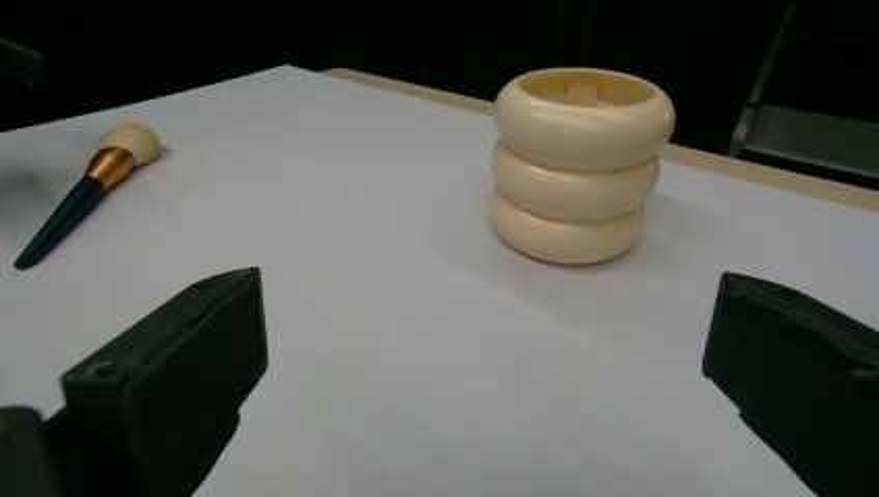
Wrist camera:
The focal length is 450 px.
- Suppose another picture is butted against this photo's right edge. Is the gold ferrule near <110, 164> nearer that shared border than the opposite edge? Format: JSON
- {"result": "no"}
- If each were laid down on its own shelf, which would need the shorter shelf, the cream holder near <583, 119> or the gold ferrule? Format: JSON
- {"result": "the gold ferrule"}
